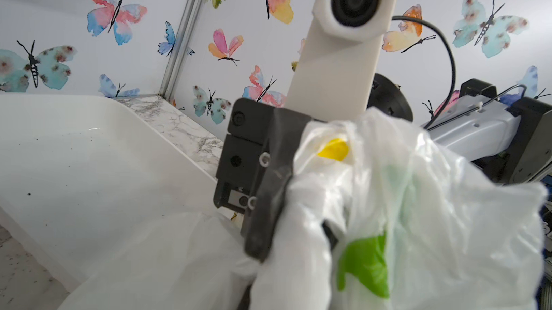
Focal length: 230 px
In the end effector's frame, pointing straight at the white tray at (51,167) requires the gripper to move down.
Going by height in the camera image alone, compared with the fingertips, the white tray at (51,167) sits higher.
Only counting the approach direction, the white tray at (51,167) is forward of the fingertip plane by 25.4 cm.
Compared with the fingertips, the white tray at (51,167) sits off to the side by 35.0 cm left.
